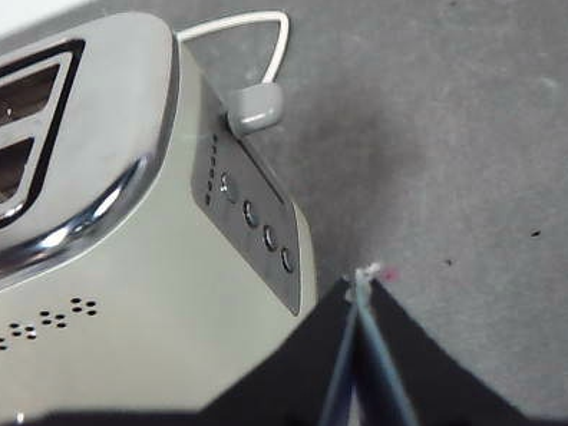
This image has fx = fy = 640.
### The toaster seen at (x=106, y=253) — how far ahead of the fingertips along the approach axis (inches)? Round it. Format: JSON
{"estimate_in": 4}

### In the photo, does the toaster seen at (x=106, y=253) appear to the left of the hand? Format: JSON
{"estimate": true}

